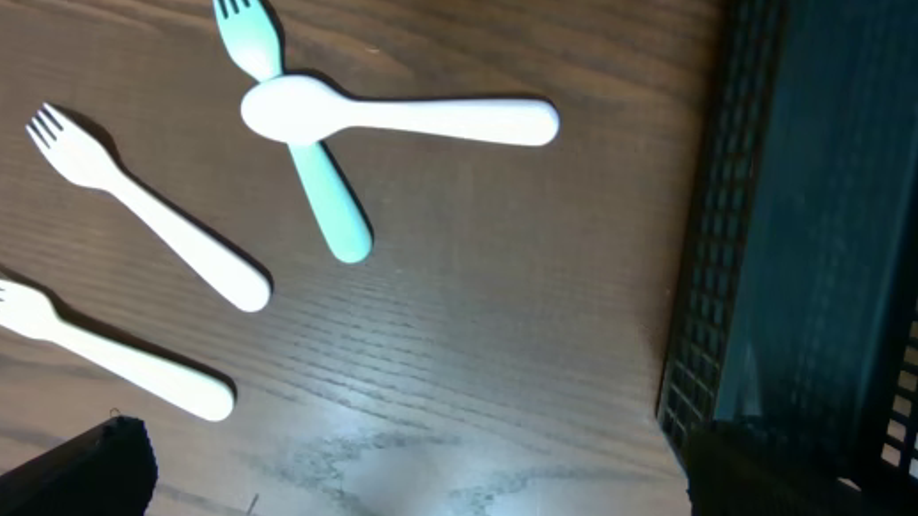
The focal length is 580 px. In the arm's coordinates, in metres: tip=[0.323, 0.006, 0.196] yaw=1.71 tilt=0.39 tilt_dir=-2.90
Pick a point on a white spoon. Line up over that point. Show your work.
White spoon: at (295, 110)
Where the gripper would land: (427, 284)
Gap right in the image ≈ -0.069 m
Gap up in the image ≈ 0.087 m
Image right, in the arm's axes = (cos(yaw), sin(yaw)) = (cos(1.71), sin(1.71)) = (-0.139, 0.990)
Image up, in the arm's axes = (-sin(yaw), cos(yaw)) = (-0.990, -0.139)
Move = gap right × image right + gap up × image up = -0.069 × (-0.139, 0.990) + 0.087 × (-0.990, -0.139) = (-0.077, -0.080) m
Target = tip + move = (0.323, 0.006) + (-0.077, -0.080) = (0.246, -0.074) m
Length of the move = √((-0.077)² + (-0.080)²) = 0.111 m
Lined up before the move (within 0.02 m)? 0.111 ≥ 0.02, so no
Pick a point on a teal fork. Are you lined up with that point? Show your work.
Teal fork: at (248, 31)
Where the gripper would land: (427, 284)
Gap right in the image ≈ -0.091 m
Gap up in the image ≈ 0.127 m
Image right, in the arm's axes = (cos(yaw), sin(yaw)) = (cos(1.71), sin(1.71)) = (-0.139, 0.990)
Image up, in the arm's axes = (-sin(yaw), cos(yaw)) = (-0.990, -0.139)
Move = gap right × image right + gap up × image up = -0.091 × (-0.139, 0.990) + 0.127 × (-0.990, -0.139) = (-0.113, -0.108) m
Target = tip + move = (0.323, 0.006) + (-0.113, -0.108) = (0.210, -0.102) m
Length of the move = √((-0.113)² + (-0.108)²) = 0.156 m
Lined up (within 0.02 m)? 0.156 ≥ 0.02, so no
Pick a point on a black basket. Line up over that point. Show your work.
Black basket: at (823, 318)
Where the gripper would land: (427, 284)
Gap right in the image ≈ 0.197 m
Gap up in the image ≈ -0.012 m
Image right, in the arm's axes = (cos(yaw), sin(yaw)) = (cos(1.71), sin(1.71)) = (-0.139, 0.990)
Image up, in the arm's axes = (-sin(yaw), cos(yaw)) = (-0.990, -0.139)
Move = gap right × image right + gap up × image up = 0.197 × (-0.139, 0.990) + (-0.012) × (-0.990, -0.139) = (-0.016, 0.197) m
Target = tip + move = (0.323, 0.006) + (-0.016, 0.197) = (0.307, 0.203) m
Length of the move = √((-0.016)² + 0.197²) = 0.198 m
Lined up before the move (within 0.02 m)? 0.198 ≥ 0.02, so no
